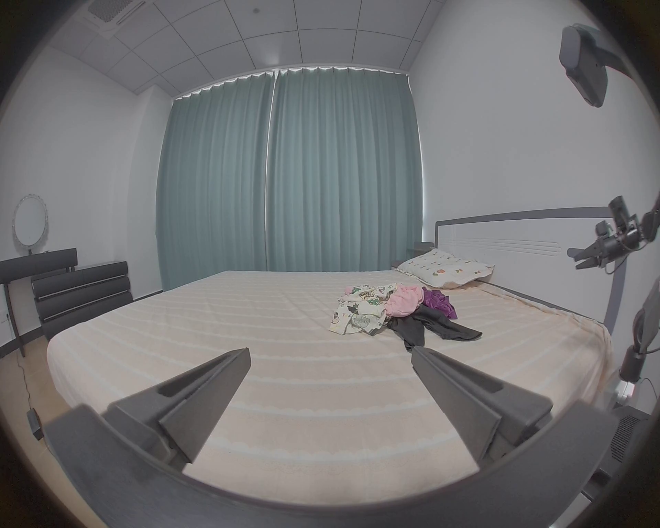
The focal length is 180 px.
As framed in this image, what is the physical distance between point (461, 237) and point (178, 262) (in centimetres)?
303.1

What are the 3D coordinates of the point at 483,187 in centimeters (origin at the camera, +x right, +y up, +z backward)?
(103.3, 51.2, -90.8)

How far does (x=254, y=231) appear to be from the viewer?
5.954ft

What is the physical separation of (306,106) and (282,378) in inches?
94.65

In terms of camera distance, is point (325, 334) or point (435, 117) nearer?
point (325, 334)

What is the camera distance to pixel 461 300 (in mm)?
719

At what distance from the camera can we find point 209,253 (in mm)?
1854

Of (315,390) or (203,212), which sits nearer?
(315,390)

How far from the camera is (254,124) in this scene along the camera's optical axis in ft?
5.330

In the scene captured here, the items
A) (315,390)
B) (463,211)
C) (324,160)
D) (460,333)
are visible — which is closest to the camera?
(315,390)

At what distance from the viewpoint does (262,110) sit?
1597 mm

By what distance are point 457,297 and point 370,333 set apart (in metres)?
0.575

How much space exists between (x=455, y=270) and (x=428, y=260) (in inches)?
14.24

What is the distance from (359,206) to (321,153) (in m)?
0.703

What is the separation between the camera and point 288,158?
1.705 meters

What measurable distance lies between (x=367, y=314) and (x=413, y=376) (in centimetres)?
22.9

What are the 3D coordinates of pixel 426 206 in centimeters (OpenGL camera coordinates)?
(104.0, 61.8, -171.0)

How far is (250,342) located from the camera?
0.448 meters

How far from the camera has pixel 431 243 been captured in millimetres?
1604

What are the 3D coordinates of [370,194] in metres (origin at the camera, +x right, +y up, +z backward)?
(0.437, 0.735, -1.776)

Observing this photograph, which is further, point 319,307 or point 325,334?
point 319,307

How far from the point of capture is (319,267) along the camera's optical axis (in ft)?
6.192

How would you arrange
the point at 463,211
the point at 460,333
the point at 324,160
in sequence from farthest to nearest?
1. the point at 324,160
2. the point at 463,211
3. the point at 460,333
